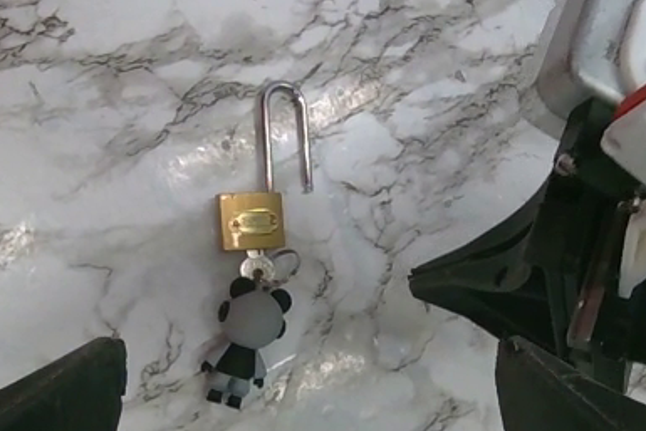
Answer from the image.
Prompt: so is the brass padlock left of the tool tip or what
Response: yes

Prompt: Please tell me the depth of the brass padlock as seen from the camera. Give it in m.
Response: 0.297

